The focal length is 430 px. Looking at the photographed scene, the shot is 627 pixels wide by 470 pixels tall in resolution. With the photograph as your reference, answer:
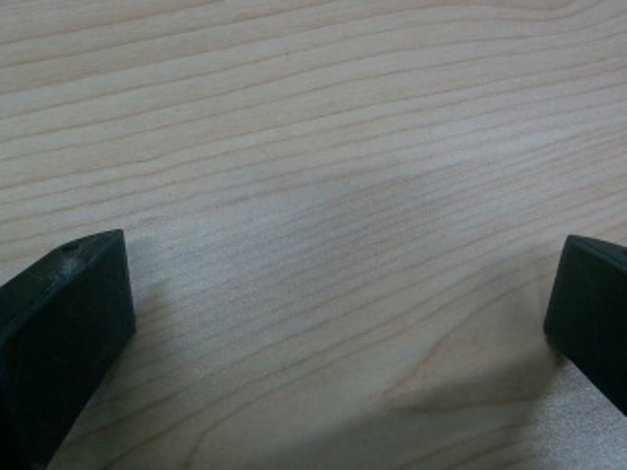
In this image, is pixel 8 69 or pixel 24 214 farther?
pixel 8 69

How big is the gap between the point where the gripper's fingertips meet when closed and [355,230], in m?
0.010

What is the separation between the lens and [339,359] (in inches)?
3.96

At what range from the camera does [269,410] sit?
3.77 inches

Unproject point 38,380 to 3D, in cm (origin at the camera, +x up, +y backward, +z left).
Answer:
(-2.2, -6.1, 4.1)

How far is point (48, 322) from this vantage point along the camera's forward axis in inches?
2.47

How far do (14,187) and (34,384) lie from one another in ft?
0.263

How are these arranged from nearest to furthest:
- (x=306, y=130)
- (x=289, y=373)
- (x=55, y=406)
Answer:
(x=55, y=406), (x=289, y=373), (x=306, y=130)

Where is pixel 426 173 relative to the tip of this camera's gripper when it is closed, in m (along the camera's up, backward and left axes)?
(0.025, -0.008, -0.026)

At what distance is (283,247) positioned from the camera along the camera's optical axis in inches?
4.40

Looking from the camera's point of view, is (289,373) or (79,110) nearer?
(289,373)

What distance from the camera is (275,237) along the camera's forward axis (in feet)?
0.370

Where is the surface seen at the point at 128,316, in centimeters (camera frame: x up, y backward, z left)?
(-1.8, -9.1, 4.0)

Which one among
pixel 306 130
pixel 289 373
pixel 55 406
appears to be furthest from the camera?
pixel 306 130

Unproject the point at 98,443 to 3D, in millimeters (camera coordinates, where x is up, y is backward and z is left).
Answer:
(-46, -92, 48)

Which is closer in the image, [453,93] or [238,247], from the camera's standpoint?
[238,247]

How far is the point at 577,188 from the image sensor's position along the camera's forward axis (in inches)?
4.70

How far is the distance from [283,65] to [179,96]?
35 millimetres

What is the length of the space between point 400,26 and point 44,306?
13.5 centimetres

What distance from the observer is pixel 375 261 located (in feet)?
0.363

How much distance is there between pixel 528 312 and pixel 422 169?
46 millimetres

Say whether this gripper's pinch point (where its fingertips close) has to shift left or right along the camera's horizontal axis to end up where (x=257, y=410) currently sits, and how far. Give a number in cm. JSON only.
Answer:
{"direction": "left", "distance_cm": 1.9}

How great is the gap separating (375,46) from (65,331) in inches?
4.85

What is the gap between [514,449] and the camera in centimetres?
9.3

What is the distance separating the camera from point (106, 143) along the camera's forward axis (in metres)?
0.124

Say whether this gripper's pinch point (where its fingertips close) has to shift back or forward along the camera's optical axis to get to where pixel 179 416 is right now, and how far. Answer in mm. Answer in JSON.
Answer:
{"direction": "back", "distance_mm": 19}

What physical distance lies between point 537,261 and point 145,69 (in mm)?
129
